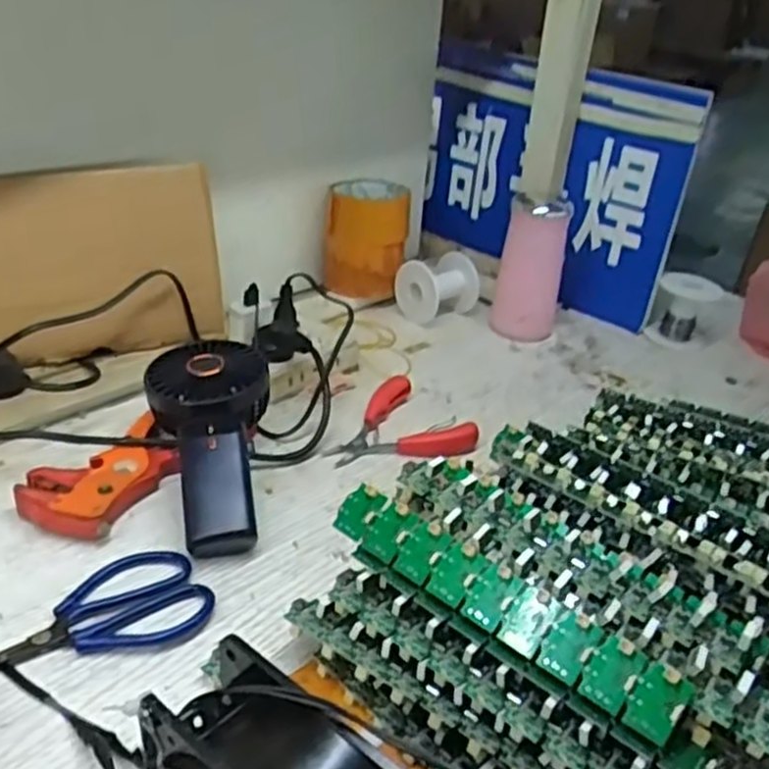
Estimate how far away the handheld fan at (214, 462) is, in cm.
54.8
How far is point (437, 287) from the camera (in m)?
0.795
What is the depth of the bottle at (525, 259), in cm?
79.9
